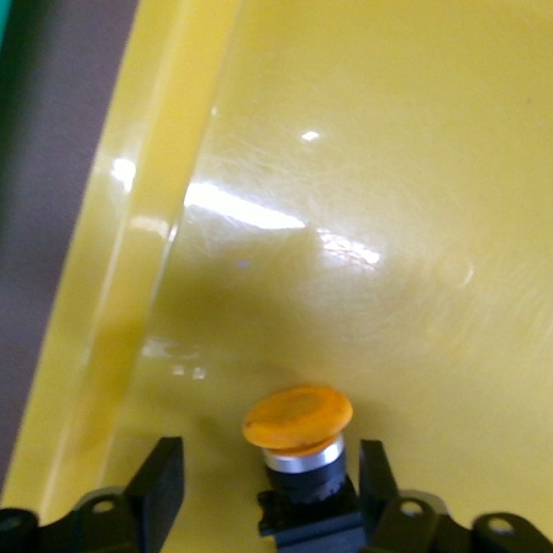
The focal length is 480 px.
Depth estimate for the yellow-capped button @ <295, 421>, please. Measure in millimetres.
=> 163
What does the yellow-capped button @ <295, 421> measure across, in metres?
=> 0.037
